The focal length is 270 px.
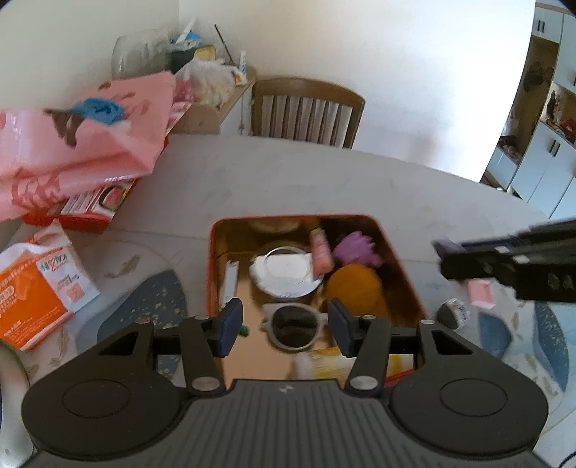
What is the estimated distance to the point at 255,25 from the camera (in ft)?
2.69

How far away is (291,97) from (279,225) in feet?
2.98

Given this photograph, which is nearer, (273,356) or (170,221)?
(273,356)

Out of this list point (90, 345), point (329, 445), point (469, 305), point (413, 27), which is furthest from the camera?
point (413, 27)

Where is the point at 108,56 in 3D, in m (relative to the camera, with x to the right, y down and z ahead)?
(-0.412, -0.428, 0.414)

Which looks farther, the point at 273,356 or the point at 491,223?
the point at 491,223

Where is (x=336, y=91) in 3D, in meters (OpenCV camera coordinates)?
(0.204, -0.590, 0.943)

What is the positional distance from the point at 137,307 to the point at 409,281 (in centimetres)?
27.8

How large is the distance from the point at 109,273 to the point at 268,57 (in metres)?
1.03

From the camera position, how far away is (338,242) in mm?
308

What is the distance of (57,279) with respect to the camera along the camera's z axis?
0.631ft

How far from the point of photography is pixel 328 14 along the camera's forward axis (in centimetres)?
77.2

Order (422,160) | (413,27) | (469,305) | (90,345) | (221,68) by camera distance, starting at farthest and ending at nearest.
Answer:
(422,160), (413,27), (221,68), (469,305), (90,345)

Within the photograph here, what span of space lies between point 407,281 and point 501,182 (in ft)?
9.93

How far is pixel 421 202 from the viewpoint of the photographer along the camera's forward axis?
446 millimetres

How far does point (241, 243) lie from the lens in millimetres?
297

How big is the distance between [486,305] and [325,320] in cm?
24.5

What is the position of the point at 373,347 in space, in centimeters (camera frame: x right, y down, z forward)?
(2.7, 3.4, 7.6)

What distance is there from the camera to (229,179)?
17.02 inches

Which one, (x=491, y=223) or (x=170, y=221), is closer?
(x=170, y=221)

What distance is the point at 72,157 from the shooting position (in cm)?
21.0

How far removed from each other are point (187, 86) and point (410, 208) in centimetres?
54.2

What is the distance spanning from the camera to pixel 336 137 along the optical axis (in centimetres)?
108.4
